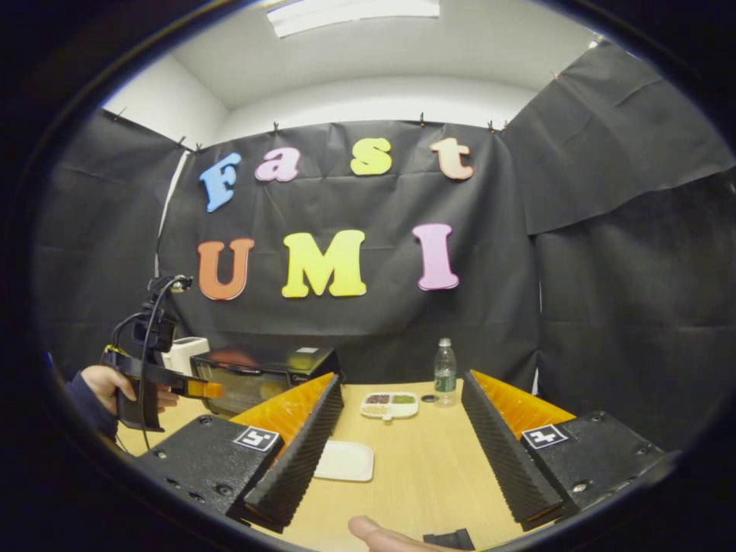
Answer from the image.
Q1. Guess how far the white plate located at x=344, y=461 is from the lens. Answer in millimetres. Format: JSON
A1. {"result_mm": 365}

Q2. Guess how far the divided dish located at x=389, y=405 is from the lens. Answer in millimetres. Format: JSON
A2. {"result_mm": 616}

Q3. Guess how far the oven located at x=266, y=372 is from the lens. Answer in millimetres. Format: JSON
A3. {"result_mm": 462}

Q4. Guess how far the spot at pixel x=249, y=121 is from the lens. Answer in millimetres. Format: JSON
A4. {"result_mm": 1328}

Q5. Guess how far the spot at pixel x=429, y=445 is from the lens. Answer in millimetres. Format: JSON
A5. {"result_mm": 404}

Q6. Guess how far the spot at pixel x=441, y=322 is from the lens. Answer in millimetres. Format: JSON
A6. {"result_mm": 944}

